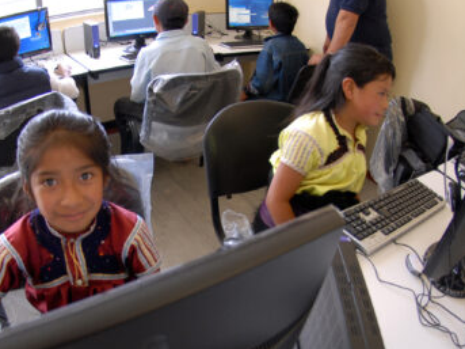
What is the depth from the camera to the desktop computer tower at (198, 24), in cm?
388.3
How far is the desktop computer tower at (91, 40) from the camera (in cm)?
353.7
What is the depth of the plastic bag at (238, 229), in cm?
188.4
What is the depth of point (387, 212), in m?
1.469
